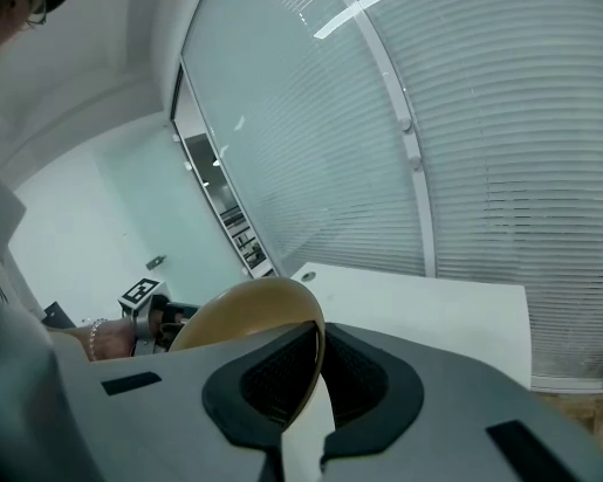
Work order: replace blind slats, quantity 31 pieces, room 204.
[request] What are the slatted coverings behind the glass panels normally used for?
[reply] They are normally used to block light or give privacy.
[request] What distance is there between pixel (200, 262) and the bowl at (251, 312)? [metres] Round it.
[reply] 1.88 m.
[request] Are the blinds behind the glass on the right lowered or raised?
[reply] The blinds on the right are lowered.
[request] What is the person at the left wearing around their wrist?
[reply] There is a beaded bracelet around the person's wrist.
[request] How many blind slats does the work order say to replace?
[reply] 31 pieces
[request] Which is nearer in depth, the bowl at (251, 312) or pixel (234, 95)?
[reply] The bowl at (251, 312).
[request] camera to pixel (217, 226) distance pls
[metres] Round it.
[reply] 1.82 m.
